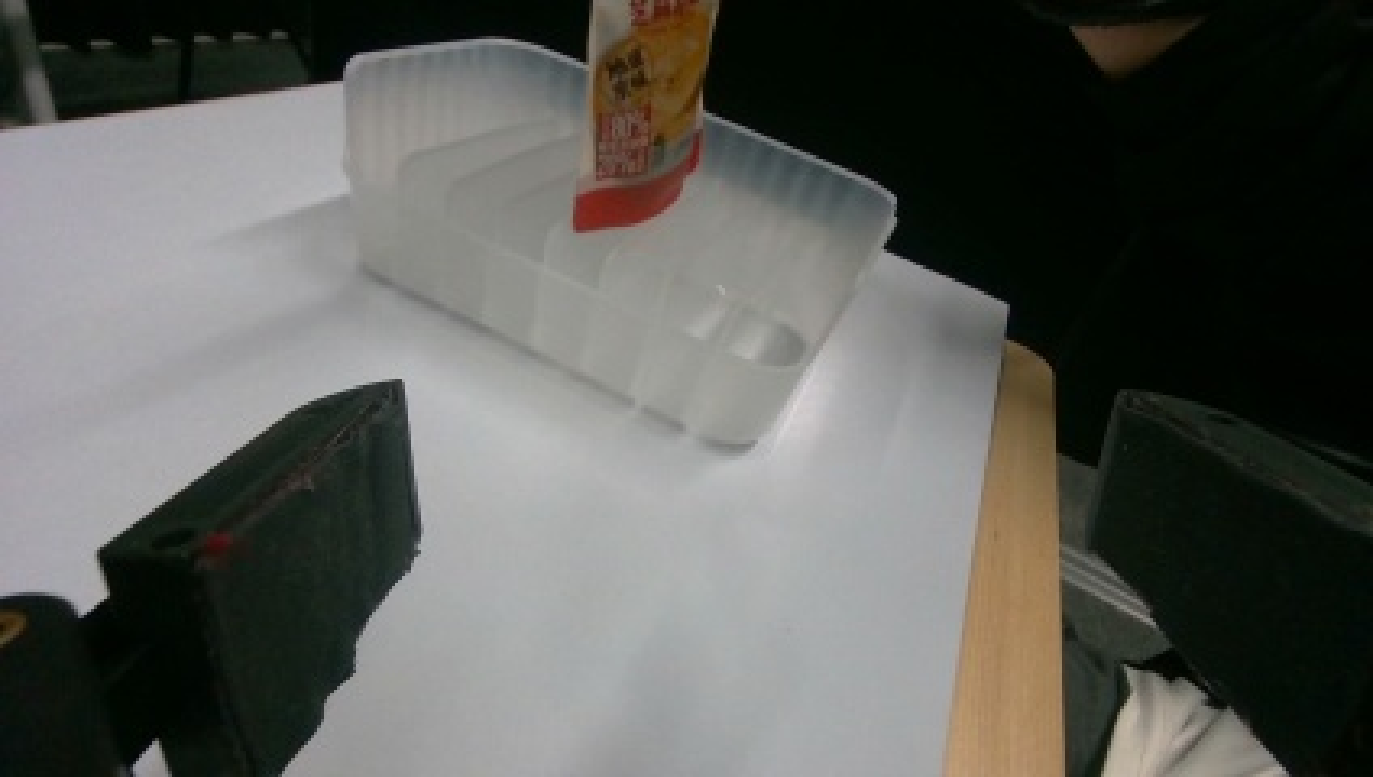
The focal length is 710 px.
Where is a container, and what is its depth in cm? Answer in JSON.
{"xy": [765, 228], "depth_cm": 38.1}
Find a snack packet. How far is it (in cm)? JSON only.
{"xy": [649, 33], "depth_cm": 25.8}
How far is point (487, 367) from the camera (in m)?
0.30
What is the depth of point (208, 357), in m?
0.27
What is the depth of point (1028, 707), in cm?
25.3
